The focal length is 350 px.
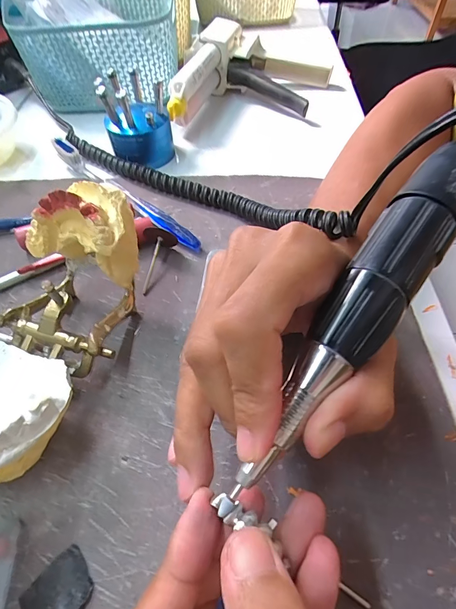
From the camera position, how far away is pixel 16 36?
347 millimetres

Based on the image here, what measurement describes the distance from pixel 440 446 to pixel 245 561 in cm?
13.0

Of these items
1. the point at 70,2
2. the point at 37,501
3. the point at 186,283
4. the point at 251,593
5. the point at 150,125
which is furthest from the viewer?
the point at 70,2

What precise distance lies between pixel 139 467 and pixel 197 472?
0.069 m

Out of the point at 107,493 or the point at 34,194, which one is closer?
the point at 107,493

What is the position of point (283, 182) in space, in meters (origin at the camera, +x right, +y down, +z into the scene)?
(0.047, -0.105, 0.305)

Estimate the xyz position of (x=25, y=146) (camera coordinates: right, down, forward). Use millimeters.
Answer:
(-210, -163, 366)

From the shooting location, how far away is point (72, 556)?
15.6 cm

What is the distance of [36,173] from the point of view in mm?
338

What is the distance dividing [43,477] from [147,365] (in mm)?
76

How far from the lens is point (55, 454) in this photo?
0.183 metres

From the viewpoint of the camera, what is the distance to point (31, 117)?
1.304ft

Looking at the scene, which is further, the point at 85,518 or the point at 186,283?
the point at 186,283

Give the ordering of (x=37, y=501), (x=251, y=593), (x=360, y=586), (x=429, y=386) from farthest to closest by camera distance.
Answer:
(x=429, y=386) > (x=37, y=501) > (x=360, y=586) > (x=251, y=593)

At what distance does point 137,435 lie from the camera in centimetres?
18.8

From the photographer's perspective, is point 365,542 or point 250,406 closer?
point 250,406

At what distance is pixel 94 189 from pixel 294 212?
0.387 feet

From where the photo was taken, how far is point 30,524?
16.6 cm

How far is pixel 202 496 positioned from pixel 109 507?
77mm

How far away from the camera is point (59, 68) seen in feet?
1.185

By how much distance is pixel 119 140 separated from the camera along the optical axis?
316 millimetres

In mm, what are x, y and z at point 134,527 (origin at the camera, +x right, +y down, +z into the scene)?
(-44, 103, 164)
